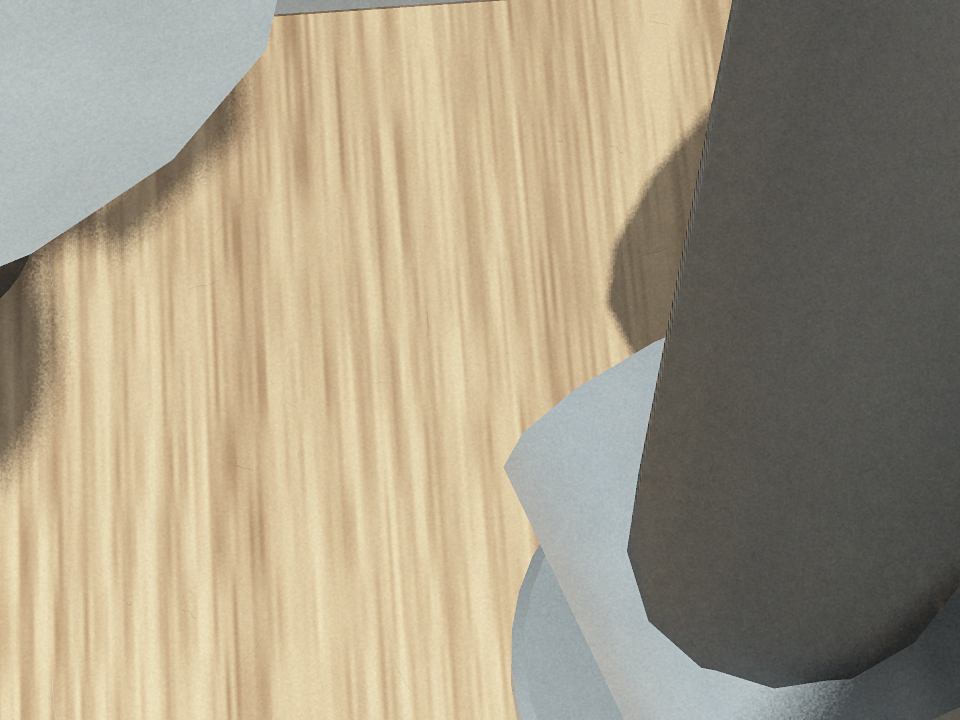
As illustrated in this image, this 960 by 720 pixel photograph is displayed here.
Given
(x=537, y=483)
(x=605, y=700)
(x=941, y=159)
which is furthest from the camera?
(x=605, y=700)

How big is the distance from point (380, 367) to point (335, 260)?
0.043m

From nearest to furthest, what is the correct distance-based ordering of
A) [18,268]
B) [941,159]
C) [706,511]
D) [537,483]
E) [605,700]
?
[941,159] < [706,511] < [537,483] < [605,700] < [18,268]

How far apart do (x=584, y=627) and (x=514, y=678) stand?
10.2 cm

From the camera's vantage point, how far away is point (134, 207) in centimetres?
80.2

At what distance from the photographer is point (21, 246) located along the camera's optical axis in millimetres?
302

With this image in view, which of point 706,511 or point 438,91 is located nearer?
point 706,511

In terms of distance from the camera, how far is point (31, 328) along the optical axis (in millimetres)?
787

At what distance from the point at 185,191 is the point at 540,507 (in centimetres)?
24.5

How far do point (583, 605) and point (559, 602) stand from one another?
10.6 centimetres

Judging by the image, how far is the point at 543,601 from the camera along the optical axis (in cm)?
71.7

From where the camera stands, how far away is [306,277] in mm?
793

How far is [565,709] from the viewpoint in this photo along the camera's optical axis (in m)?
0.705

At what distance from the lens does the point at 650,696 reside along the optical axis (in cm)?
58.8

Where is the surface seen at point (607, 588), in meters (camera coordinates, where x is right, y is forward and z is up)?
(0.034, 0.595, -0.060)

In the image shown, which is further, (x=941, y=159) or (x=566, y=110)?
(x=566, y=110)

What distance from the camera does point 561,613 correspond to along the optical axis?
28.17 inches

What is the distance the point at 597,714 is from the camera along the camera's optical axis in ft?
2.311

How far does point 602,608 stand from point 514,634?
0.121 m

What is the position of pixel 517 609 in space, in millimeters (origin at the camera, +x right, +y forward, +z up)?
(12, 719, -80)

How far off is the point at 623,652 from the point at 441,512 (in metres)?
0.178

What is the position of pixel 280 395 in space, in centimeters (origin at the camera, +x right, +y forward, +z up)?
(-6.9, 77.8, -1.2)
